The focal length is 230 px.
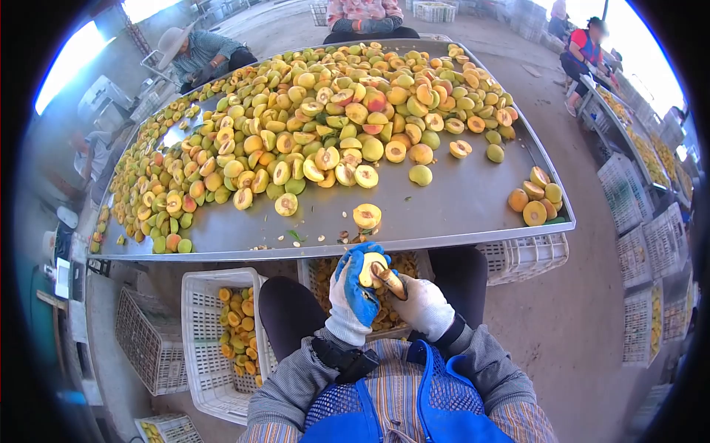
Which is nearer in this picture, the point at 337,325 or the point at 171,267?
the point at 337,325

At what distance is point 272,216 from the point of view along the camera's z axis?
0.550m

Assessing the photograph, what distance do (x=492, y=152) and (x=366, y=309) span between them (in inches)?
21.53

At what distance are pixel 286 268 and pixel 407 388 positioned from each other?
75.9 cm

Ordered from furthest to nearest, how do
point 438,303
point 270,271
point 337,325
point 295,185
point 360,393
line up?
point 270,271 > point 295,185 > point 438,303 > point 337,325 > point 360,393

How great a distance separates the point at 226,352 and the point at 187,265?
52.7 centimetres

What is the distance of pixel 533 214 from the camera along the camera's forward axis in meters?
0.451

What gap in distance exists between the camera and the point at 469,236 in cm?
42.3

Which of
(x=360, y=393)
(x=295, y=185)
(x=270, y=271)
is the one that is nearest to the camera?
(x=360, y=393)

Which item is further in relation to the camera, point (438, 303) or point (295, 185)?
point (295, 185)

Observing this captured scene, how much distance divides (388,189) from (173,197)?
668mm

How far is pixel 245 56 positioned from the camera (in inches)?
40.42

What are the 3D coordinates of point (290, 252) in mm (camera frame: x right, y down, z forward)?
(-147, 49, 451)

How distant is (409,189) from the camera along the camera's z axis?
1.787ft

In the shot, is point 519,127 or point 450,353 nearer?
point 450,353

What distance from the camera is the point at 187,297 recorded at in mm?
616

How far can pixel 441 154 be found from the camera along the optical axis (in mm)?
580

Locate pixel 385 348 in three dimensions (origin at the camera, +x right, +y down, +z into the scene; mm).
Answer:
(46, 233, 400)

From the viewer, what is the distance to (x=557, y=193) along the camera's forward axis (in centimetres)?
44.3

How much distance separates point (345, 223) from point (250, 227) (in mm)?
254

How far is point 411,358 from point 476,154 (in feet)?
1.873

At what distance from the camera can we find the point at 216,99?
923 millimetres

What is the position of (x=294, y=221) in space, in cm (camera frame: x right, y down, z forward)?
(-16.5, -1.8, 54.0)
